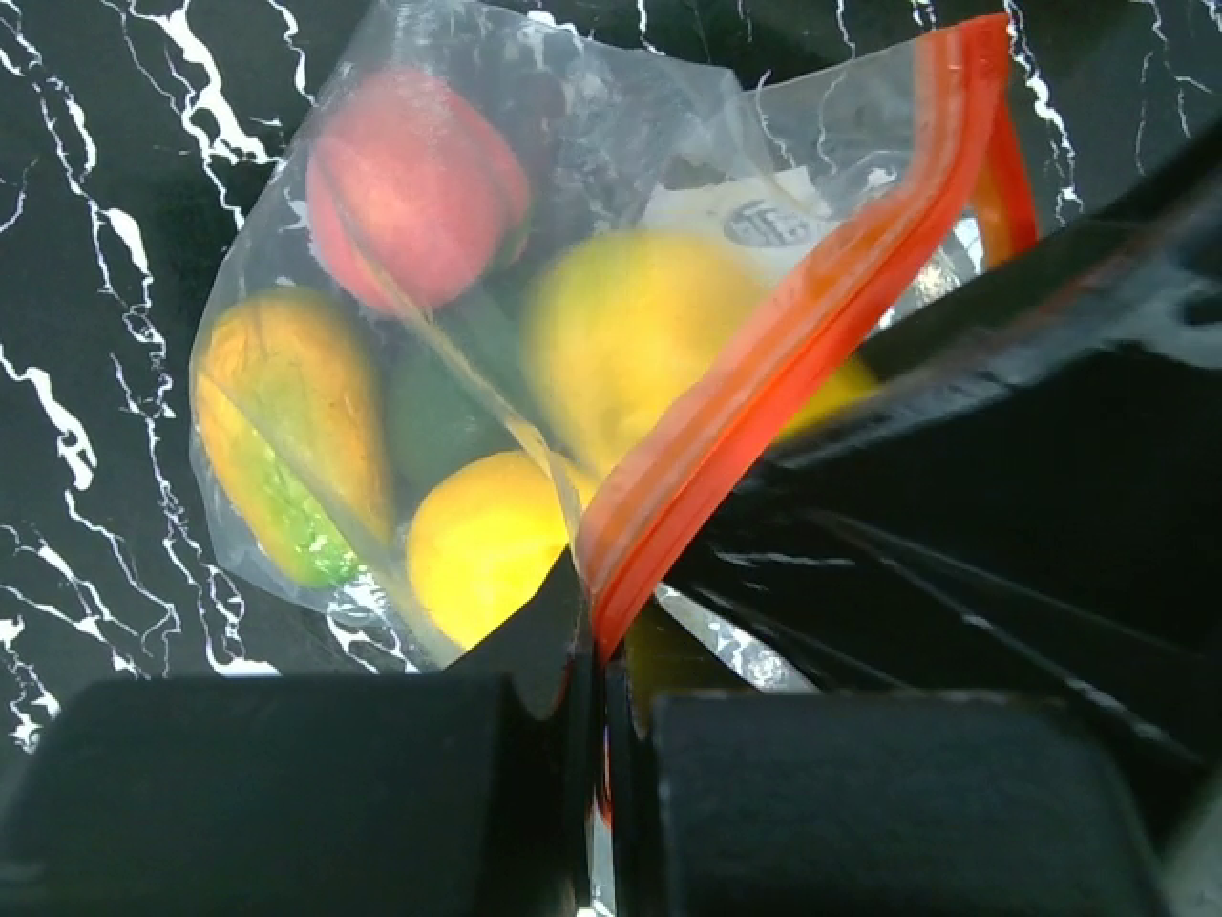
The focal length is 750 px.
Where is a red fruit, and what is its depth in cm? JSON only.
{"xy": [417, 191], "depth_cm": 29.0}
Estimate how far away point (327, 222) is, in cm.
28.8
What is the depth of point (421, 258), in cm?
29.1
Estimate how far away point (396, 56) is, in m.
0.289
